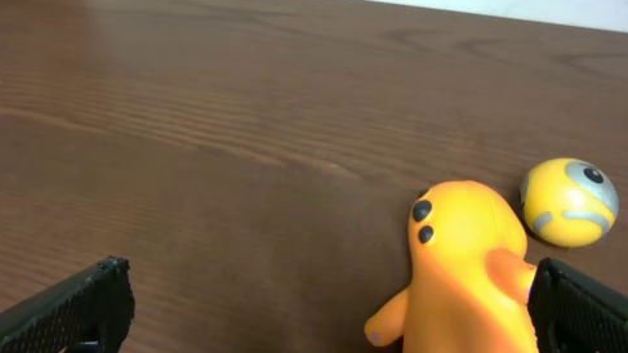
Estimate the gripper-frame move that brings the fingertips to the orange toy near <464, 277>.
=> right by 6.6 cm; down by 7.4 cm; forward by 7.6 cm
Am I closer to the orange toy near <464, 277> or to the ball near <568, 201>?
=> orange toy
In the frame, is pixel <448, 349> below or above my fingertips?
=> below
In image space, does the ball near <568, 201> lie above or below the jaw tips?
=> above
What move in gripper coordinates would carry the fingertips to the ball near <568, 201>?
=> right by 14.8 cm; down by 7.6 cm; forward by 13.9 cm
